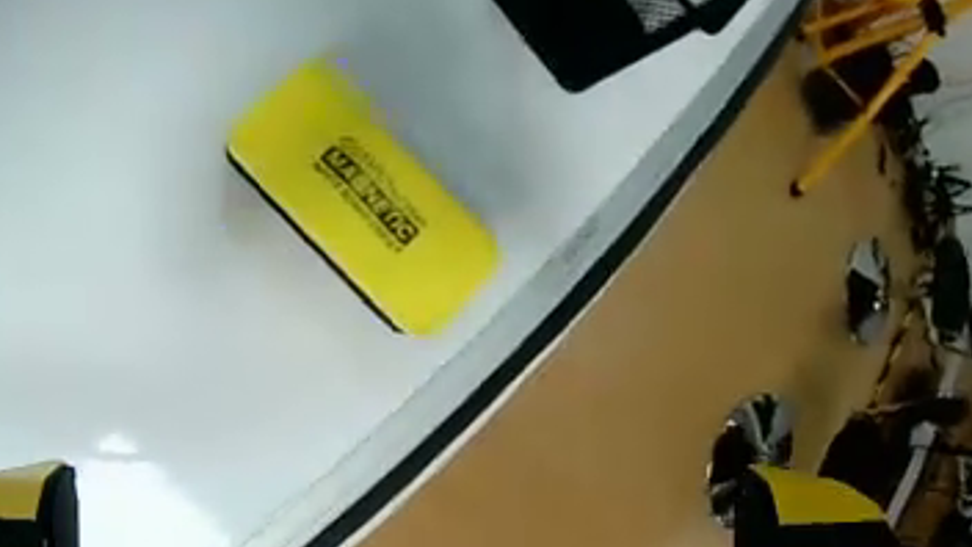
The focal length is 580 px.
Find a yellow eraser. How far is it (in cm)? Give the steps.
Position in the image: (412, 252)
Edges: (265, 94), (465, 303)
Apparent size = √((465 − 265)² + (303 − 94)²) = 289 px
Physical size ≈ 10.9 cm
Distance from the camera = focal length × physical size / apparent size = 580 × 10.9 / 289 = 21.9 cm
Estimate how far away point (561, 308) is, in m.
0.275
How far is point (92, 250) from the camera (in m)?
0.206
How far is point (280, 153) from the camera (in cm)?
20.7
